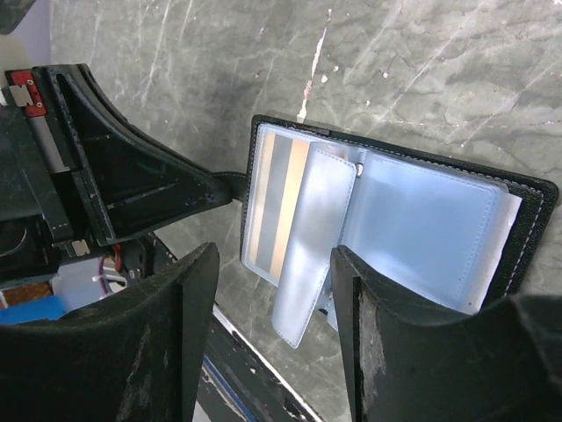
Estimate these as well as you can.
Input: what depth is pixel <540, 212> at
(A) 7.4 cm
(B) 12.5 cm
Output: (B) 12.5 cm
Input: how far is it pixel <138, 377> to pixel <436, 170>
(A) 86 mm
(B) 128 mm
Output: (B) 128 mm
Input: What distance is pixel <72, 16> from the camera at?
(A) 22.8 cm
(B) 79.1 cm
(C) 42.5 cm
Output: (C) 42.5 cm
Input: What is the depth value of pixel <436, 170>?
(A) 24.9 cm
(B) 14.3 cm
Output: (B) 14.3 cm
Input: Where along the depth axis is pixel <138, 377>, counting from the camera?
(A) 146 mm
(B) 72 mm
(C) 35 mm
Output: (B) 72 mm
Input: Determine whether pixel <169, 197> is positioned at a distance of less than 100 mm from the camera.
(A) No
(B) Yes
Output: (A) No
